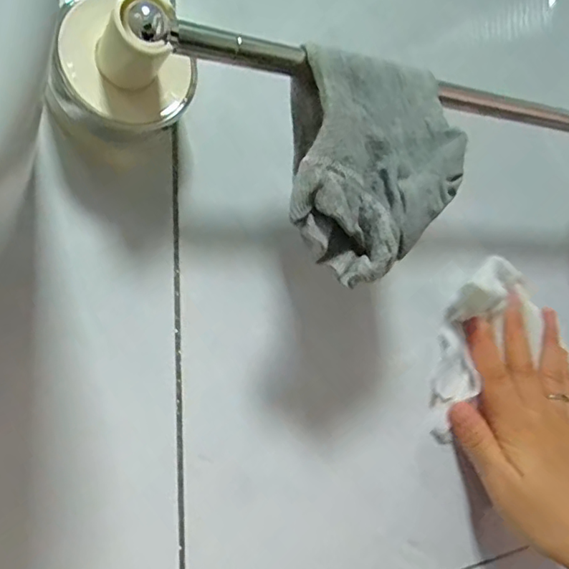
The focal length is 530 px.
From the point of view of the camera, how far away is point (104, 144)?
0.789 ft

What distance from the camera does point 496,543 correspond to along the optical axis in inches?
13.52

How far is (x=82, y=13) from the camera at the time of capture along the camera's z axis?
0.206m

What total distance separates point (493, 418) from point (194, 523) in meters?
0.185

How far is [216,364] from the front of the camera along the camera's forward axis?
0.864 feet

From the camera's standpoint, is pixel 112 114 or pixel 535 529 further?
pixel 535 529

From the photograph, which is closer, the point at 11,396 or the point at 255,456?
the point at 11,396

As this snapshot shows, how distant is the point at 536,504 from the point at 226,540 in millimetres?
173

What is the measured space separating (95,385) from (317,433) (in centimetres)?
12.0

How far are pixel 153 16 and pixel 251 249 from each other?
0.388 feet

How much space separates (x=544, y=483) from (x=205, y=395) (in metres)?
0.199

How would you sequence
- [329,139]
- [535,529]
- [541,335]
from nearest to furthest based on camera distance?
[329,139], [535,529], [541,335]

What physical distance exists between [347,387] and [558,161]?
0.764 ft

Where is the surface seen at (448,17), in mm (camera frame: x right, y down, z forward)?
(272, -441, 877)

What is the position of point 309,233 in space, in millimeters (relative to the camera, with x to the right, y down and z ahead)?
(10, -20, 208)

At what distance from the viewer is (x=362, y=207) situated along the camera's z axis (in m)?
0.224

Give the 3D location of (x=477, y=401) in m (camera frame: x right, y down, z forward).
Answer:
(0.119, 0.072, 0.328)

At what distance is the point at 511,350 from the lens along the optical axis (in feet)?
1.087

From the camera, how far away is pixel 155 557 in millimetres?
247

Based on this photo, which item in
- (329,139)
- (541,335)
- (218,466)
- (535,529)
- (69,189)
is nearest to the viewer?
(329,139)

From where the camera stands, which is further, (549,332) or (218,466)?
(549,332)

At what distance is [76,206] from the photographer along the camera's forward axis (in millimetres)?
235

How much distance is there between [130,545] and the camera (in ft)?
0.795
